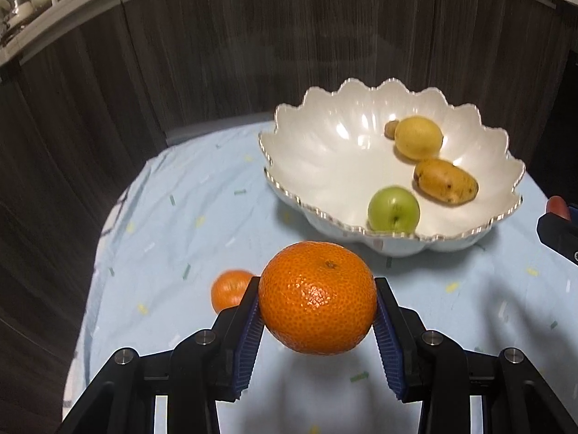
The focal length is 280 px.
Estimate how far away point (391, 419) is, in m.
0.158
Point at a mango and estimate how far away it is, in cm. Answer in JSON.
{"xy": [446, 181], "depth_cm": 27.0}
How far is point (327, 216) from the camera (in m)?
0.202
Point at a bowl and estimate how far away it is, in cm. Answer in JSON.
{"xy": [321, 139], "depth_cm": 35.7}
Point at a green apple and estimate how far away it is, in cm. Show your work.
Pixel: (394, 209)
Endpoints: (368, 207), (420, 212)
Size in pixels = √((420 − 368)² + (212 − 207)²) = 52 px
Real size ≈ 4.7 cm
Depth = focal length × real size ÷ size in pixels = 280 × 4.7 ÷ 52 = 25.3 cm
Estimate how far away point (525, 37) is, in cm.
43.3
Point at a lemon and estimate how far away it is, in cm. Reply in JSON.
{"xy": [418, 139], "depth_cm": 30.8}
